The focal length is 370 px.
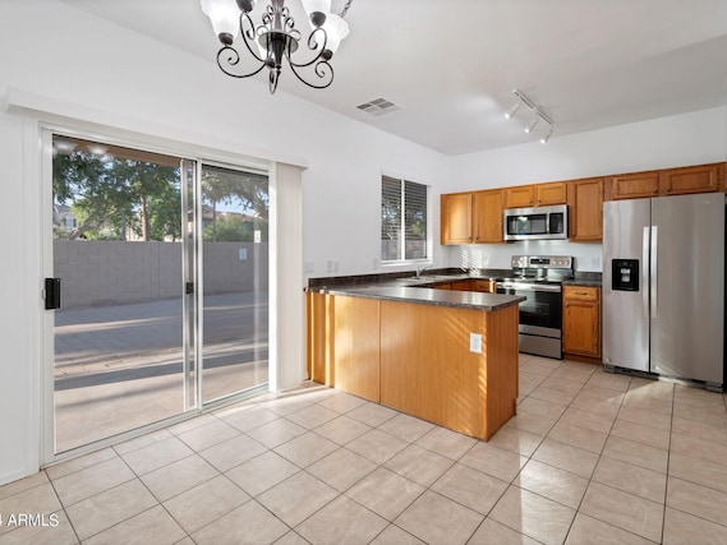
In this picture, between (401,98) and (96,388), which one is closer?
(96,388)

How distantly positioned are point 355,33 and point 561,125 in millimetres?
3128

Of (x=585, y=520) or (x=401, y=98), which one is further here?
(x=401, y=98)

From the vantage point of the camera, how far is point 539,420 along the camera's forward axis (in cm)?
292

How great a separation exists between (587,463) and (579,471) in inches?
4.7

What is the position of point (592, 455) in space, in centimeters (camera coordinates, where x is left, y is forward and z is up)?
(-150, 240, -119)

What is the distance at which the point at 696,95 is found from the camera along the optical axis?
3.65 meters

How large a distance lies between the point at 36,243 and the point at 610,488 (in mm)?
3655

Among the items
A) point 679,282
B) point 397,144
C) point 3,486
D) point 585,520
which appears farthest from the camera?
point 397,144

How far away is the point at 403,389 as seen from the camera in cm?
311

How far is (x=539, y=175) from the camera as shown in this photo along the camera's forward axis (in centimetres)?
518

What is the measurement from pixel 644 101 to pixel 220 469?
5.08 m

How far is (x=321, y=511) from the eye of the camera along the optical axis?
1.94 meters

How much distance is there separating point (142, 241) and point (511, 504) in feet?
9.83

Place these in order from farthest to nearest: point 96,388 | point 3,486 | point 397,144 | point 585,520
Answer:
point 397,144
point 96,388
point 3,486
point 585,520

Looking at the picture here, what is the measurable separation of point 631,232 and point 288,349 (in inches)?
148

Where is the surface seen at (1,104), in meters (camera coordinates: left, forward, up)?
(2.06, 2.21, 0.96)

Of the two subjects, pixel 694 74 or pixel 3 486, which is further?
pixel 694 74

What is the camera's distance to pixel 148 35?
2.75 meters

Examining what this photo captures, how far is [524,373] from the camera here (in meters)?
4.06

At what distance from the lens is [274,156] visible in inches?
135

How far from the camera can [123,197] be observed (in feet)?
9.19

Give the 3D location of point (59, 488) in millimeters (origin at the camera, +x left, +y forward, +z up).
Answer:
(1728, 2193, -1229)
